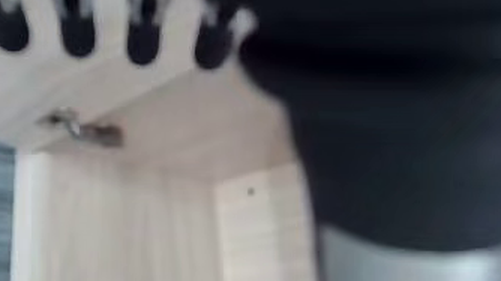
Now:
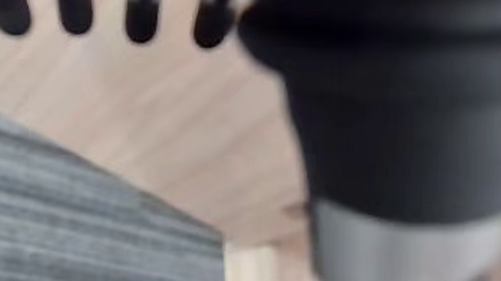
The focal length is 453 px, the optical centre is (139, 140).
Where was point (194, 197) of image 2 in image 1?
out of view
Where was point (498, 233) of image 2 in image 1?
on the gripper
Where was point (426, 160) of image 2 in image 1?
on the gripper
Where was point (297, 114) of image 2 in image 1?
on the gripper
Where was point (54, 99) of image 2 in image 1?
out of view
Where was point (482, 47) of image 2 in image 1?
on the gripper
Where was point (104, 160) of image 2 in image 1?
out of view
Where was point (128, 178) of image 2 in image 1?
out of view
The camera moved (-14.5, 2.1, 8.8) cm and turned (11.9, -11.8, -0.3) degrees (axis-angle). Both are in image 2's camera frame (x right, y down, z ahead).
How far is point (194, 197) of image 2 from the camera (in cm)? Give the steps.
In image 1: out of view, so can't triangulate
Depth by eye ≈ 45.0 cm
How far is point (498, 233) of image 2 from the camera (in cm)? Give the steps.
In image 1: it moves with the camera, so can't triangulate
Depth by eye ≈ 4.3 cm
